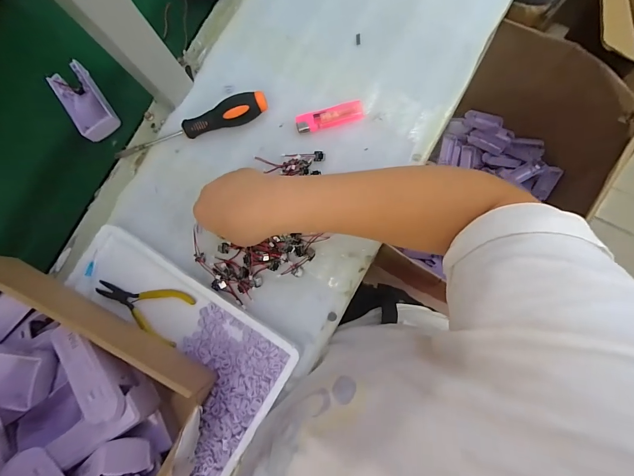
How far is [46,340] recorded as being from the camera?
0.310 meters

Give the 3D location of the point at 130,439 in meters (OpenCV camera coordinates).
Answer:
(-0.160, 0.174, 0.289)

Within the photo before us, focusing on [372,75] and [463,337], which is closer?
[463,337]

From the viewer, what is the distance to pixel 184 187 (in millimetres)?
412

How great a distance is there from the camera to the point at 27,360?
12.32 inches

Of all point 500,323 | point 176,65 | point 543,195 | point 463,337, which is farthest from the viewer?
point 543,195

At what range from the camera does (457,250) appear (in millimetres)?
267

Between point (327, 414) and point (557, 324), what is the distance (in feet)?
0.520

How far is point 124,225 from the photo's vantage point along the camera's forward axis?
1.333 ft

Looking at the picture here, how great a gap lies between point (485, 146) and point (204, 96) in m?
0.882

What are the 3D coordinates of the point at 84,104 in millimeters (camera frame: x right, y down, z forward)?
(-316, -181, 455)

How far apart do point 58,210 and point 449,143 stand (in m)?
0.974

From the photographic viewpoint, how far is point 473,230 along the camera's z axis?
260mm

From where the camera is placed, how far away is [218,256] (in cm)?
39.2

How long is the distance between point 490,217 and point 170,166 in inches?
14.21

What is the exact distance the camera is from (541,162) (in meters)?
0.975

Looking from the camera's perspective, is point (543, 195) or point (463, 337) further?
point (543, 195)

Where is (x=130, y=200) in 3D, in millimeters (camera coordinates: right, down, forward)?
(-230, -46, 414)

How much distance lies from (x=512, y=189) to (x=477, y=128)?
0.852 meters

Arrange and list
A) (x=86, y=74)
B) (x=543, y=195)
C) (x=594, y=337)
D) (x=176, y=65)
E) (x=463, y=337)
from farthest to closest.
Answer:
(x=543, y=195) > (x=86, y=74) > (x=176, y=65) > (x=463, y=337) > (x=594, y=337)

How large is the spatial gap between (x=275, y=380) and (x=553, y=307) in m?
0.268

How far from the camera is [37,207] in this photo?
0.450 m

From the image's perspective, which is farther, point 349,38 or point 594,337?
point 349,38
